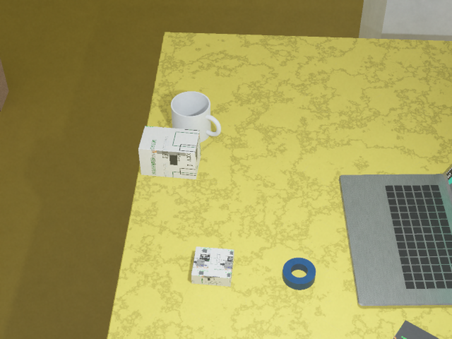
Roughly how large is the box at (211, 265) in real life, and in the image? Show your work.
Physical size ≈ 7.5 cm
Endpoints: (193, 264), (232, 268)
Size in pixels = √((232 − 193)² + (268 − 264)²) = 39 px
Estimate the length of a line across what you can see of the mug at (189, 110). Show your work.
Physical size ≈ 11.6 cm
Endpoints: (182, 93), (202, 140)
Size in pixels = √((202 − 182)² + (140 − 93)²) = 51 px
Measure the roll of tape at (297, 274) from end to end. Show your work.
Physical size ≈ 6.1 cm
Endpoints: (282, 274), (315, 274)
Size in pixels = 315 − 282 = 33 px
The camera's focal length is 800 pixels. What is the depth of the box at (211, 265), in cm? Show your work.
Depth = focal length × physical size / size in pixels = 800 × 7.5 / 39 = 153.8 cm
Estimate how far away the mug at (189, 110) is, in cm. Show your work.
Depth = focal length × physical size / size in pixels = 800 × 11.6 / 51 = 182.0 cm
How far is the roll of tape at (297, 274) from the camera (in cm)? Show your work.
Depth = focal length × physical size / size in pixels = 800 × 6.1 / 33 = 147.9 cm
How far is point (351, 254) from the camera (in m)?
1.54
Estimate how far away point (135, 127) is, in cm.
313.8
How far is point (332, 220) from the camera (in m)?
1.61
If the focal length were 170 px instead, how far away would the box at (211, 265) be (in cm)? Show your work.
Depth = focal length × physical size / size in pixels = 170 × 7.5 / 39 = 32.7 cm
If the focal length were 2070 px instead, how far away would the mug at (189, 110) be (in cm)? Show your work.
Depth = focal length × physical size / size in pixels = 2070 × 11.6 / 51 = 470.8 cm
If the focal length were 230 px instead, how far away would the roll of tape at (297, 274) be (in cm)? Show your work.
Depth = focal length × physical size / size in pixels = 230 × 6.1 / 33 = 42.5 cm
